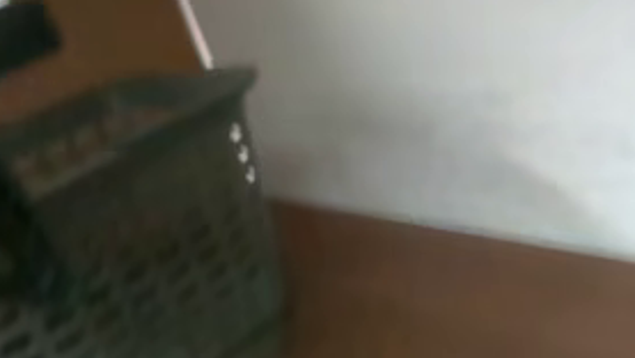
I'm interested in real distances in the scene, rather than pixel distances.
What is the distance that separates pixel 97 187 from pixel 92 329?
0.398 ft

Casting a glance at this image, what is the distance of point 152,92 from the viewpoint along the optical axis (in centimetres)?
86.6

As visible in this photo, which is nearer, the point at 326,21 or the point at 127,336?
the point at 127,336

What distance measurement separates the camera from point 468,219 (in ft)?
2.966

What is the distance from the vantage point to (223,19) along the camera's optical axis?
1100 millimetres

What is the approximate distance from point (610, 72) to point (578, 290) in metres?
0.216

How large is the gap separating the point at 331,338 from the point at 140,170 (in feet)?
0.880

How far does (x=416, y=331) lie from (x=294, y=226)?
37.1 centimetres

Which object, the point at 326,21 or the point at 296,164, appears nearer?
the point at 326,21

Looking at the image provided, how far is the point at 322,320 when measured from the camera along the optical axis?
81.6cm

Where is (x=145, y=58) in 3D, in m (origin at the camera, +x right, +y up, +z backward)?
(-0.239, 0.170, -1.092)

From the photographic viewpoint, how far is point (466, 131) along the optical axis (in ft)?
2.764

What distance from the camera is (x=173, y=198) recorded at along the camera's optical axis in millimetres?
679

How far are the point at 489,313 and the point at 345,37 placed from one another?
1.280 ft

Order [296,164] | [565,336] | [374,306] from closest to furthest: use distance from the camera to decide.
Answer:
[565,336], [374,306], [296,164]

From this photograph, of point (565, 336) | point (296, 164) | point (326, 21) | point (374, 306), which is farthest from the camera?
point (296, 164)

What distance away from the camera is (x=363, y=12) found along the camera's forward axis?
88.3 cm

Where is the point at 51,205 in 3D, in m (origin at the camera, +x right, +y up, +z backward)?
(-0.205, -0.021, -0.607)

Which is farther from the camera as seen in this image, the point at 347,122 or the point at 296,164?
the point at 296,164

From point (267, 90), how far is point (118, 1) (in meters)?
0.233

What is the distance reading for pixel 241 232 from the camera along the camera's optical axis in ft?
2.427

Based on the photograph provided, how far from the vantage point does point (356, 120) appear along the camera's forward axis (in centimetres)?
98.0

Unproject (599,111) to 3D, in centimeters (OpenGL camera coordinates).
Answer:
(27.5, 6.6, -69.9)
